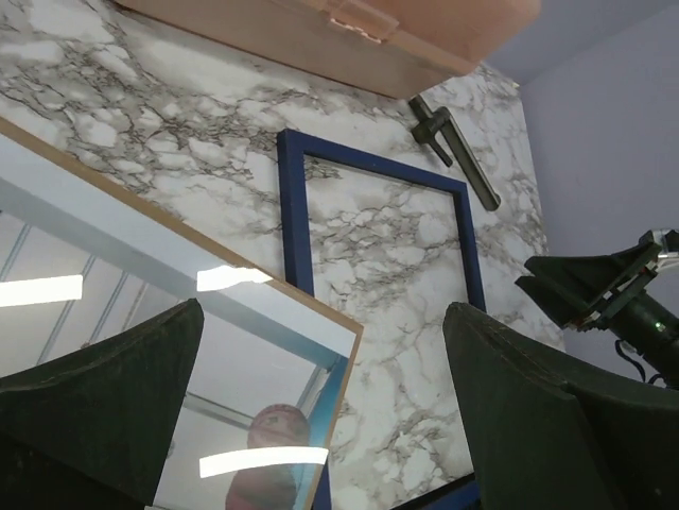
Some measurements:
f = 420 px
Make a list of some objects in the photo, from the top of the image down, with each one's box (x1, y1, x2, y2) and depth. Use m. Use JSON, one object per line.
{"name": "pink object", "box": [116, 0, 541, 99], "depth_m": 0.451}
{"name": "dark metal bar handle", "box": [441, 117, 501, 211], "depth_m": 0.682}
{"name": "glass-topped display box", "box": [0, 121, 362, 510], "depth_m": 0.306}
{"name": "blue rectangular frame", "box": [277, 130, 486, 510], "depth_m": 0.440}

